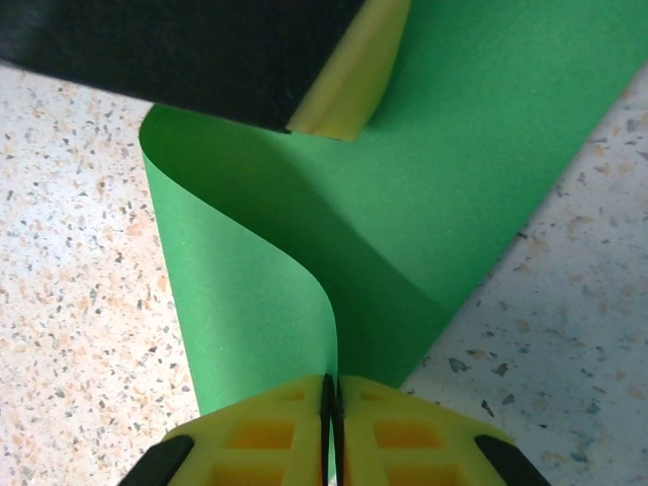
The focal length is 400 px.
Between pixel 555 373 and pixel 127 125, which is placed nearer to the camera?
pixel 555 373

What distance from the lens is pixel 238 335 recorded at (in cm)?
11.2

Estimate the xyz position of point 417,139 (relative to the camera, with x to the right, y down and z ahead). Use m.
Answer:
(0.022, -0.026, 0.095)

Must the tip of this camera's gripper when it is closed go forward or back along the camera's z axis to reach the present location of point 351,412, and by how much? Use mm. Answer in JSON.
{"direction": "back", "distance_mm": 23}

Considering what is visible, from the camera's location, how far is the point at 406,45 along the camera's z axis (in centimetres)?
9.5

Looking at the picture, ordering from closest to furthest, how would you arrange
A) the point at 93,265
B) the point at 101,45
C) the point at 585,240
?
the point at 101,45, the point at 585,240, the point at 93,265

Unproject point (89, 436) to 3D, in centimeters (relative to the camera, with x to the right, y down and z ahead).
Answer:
(-8.4, 6.8, 14.0)

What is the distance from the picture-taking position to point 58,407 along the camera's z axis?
14.5 cm

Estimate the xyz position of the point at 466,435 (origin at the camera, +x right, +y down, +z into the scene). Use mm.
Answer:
(22, 30, 62)

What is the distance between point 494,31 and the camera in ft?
0.289

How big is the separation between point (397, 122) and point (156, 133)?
0.070 meters

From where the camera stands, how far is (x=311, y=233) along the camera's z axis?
106 millimetres

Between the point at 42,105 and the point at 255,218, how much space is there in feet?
0.323

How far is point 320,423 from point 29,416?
14.5 cm

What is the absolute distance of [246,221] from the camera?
4.41 inches

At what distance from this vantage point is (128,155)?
129mm

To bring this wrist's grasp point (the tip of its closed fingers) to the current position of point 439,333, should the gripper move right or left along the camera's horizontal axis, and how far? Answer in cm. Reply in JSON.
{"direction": "right", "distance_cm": 2.6}

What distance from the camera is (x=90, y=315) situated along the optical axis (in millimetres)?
138

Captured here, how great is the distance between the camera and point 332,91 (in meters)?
0.061

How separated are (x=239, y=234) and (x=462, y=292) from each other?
6.0cm

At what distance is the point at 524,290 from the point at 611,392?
2.8cm

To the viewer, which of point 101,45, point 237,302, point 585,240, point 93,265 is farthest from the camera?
point 93,265

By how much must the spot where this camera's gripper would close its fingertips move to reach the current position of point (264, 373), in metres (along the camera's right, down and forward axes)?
(-0.018, 0.001, 0.017)

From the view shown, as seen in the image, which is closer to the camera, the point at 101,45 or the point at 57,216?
the point at 101,45

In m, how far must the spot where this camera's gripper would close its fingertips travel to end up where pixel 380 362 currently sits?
0.016

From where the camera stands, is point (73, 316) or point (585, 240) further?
point (73, 316)

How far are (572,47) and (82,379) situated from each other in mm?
175
